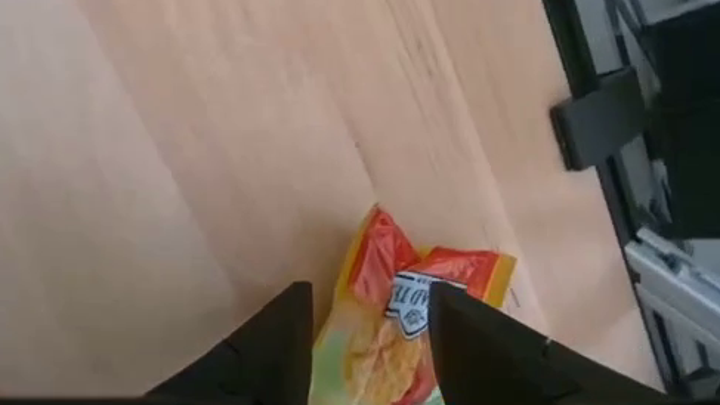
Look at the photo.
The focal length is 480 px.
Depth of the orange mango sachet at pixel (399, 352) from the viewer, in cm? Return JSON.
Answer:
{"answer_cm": 11.5}
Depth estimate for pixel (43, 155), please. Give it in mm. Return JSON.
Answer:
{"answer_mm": 84}
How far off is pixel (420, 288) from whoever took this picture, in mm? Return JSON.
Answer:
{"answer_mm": 116}
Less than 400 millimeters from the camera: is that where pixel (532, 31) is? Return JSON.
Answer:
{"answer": true}
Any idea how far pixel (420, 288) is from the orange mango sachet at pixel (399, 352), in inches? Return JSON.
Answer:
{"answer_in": 0.6}
